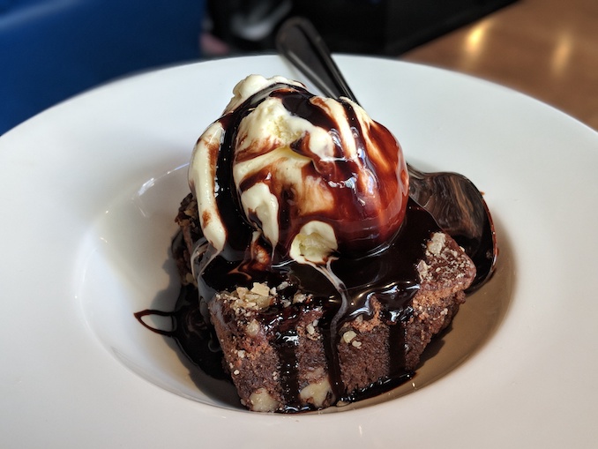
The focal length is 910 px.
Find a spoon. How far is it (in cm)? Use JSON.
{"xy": [424, 187], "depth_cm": 33.6}
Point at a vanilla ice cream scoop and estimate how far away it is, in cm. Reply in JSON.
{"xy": [296, 175], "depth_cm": 27.4}
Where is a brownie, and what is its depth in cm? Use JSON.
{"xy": [326, 338], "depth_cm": 27.5}
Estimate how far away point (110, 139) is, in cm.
35.2
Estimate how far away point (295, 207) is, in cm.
27.6
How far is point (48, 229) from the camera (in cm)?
30.9
